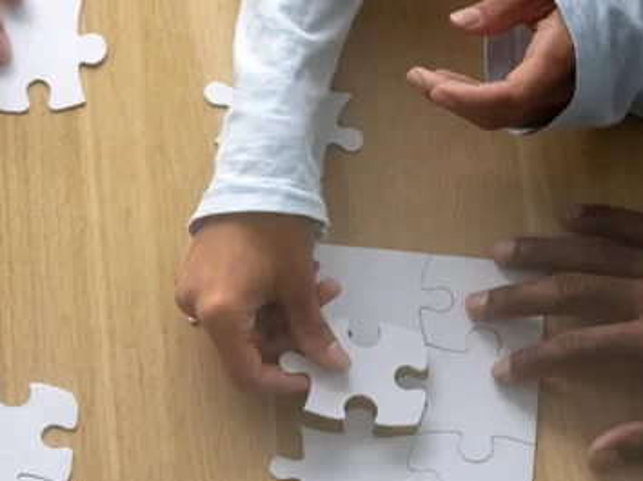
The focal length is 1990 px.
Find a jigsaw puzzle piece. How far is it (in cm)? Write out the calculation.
Position in the image: (355, 474)
Endpoints: (271, 469), (438, 480)
Apparent span = sqrt((438 - 271)**2 + (480 - 469)**2) = 167 px
Physical span ~ 9.9 cm
Distance from the camera = focal length * physical span / apparent span = 1990 * 9.9 / 167 = 118.0 cm
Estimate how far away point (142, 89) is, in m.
1.223
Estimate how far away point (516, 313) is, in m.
1.186
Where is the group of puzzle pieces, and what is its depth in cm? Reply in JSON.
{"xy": [427, 474], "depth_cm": 116.7}
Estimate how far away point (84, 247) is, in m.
1.201
